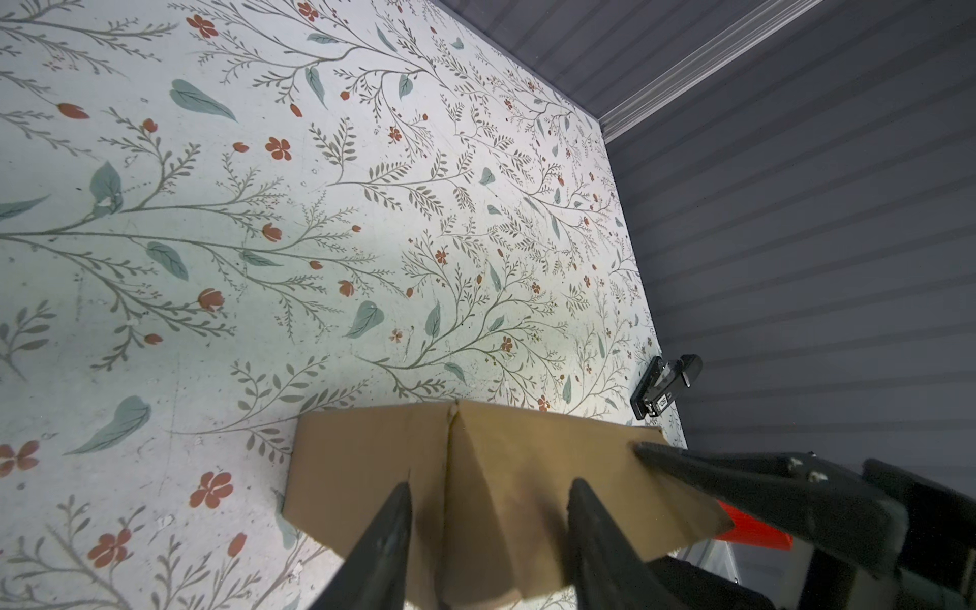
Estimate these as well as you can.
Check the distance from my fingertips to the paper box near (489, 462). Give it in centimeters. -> 1.4 centimeters
